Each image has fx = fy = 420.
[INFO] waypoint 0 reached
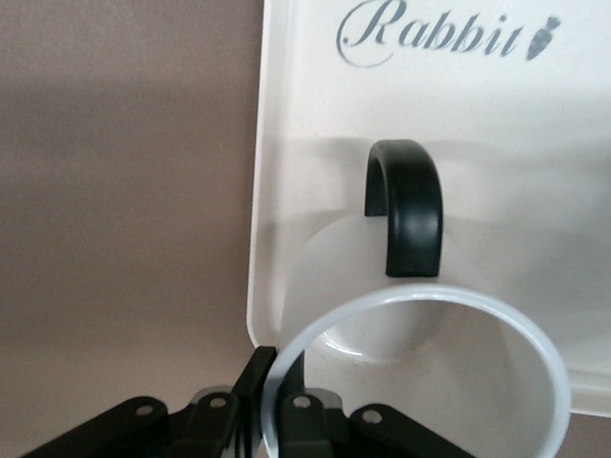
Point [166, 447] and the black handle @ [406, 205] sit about 93 mm from each other.
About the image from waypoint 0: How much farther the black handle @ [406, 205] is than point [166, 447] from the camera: 21 mm.
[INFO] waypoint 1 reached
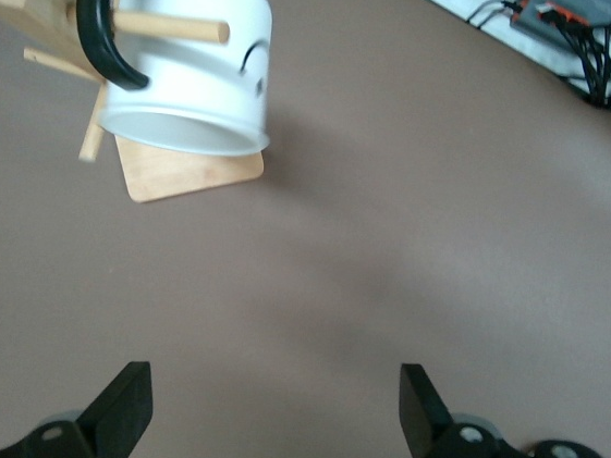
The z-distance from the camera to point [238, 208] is 506 mm.
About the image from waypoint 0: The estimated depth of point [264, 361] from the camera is 148 mm.
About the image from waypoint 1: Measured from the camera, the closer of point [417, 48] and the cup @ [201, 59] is the cup @ [201, 59].
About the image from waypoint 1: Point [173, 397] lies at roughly 518 mm from the camera.
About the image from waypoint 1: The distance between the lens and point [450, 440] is 103 mm.
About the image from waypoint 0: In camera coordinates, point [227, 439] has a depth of 96 mm.
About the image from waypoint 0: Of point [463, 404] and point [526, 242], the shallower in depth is point [463, 404].
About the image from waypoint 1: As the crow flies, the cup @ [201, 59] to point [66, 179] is 372 mm.
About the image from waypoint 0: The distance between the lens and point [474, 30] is 170 mm.
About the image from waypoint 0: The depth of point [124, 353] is 244 mm.
